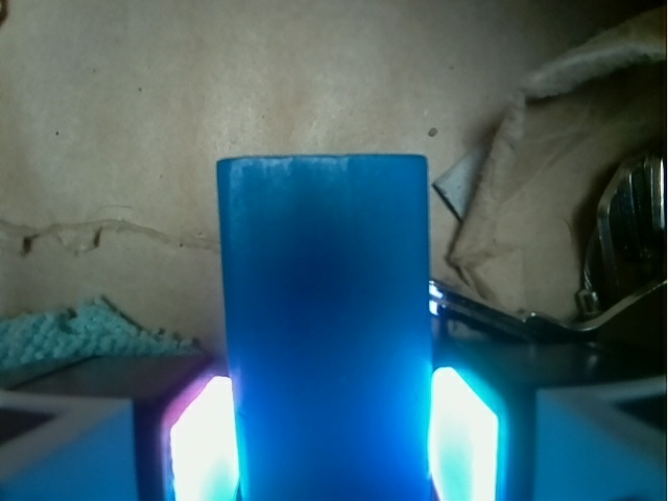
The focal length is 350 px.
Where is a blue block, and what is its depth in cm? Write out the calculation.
Position in the image: (325, 334)
Opposite edges: (227, 332), (430, 326)
Size in the image = √((430 − 227)² + (332 − 326)²) = 203 px
Actual size ≈ 2.9 cm
Depth = focal length × actual size ÷ size in the image = 350 × 2.9 ÷ 203 = 5.0 cm
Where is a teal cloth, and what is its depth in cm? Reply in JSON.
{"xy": [73, 332], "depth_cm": 6.0}
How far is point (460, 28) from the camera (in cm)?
5.9
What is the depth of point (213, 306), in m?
0.062
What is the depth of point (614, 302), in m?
0.058
